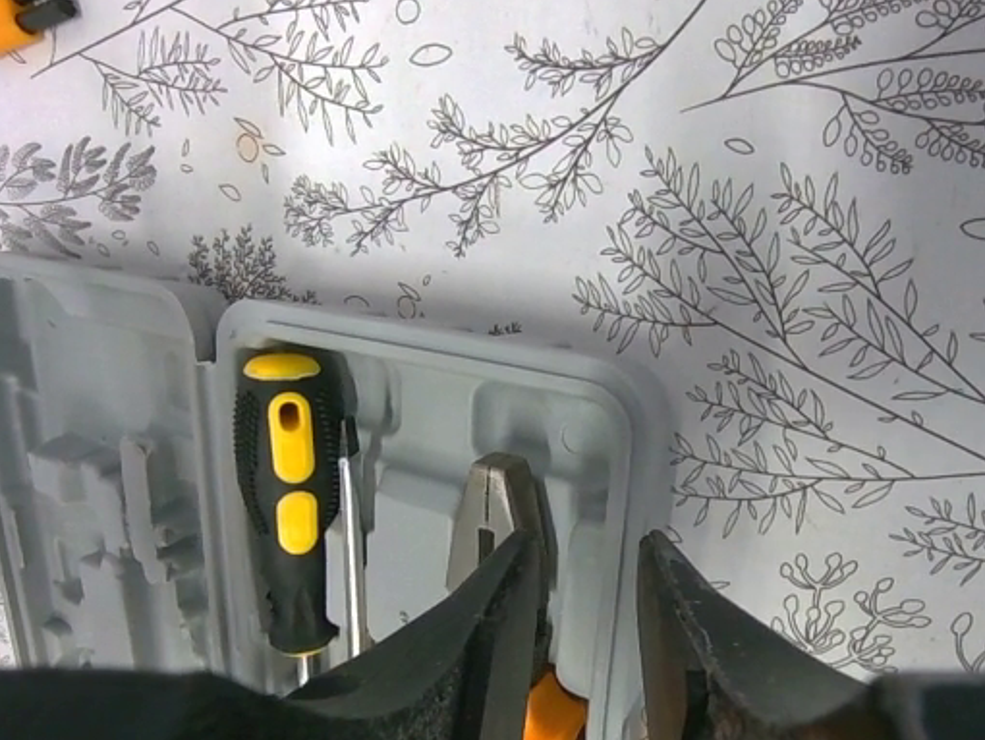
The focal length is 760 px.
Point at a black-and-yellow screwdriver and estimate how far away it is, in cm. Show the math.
Location: (288, 397)
Edge pixels: (246, 504), (338, 504)
Size in the image = 338 - 246 = 92 px
Actual size ≈ 2.2 cm
Depth = focal length * actual size / size in the image = 760 * 2.2 / 92 = 18.2 cm
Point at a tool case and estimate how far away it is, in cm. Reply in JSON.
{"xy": [105, 509], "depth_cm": 24.5}
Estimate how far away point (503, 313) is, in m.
0.178
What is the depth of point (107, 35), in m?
0.211
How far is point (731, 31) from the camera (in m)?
0.139
